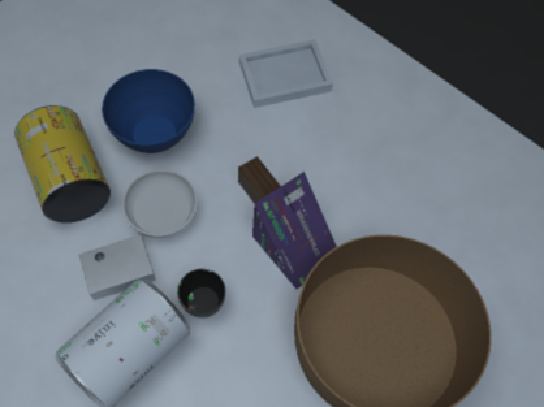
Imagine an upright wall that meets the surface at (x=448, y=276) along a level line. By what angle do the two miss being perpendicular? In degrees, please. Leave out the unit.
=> 87
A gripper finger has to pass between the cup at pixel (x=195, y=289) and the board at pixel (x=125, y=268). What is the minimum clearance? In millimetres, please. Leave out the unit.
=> 33
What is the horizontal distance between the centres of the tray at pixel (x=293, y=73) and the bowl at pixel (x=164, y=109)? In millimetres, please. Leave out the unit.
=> 179
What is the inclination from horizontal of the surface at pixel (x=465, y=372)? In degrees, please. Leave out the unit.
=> 85
